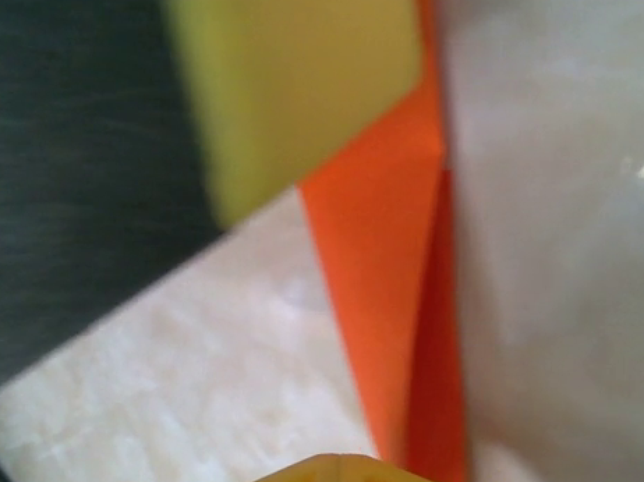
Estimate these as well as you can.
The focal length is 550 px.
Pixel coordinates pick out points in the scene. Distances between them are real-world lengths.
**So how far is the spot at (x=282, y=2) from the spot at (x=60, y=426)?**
26.4 cm.

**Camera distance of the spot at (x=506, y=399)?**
9.7 cm.

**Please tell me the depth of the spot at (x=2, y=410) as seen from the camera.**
32.3 cm.

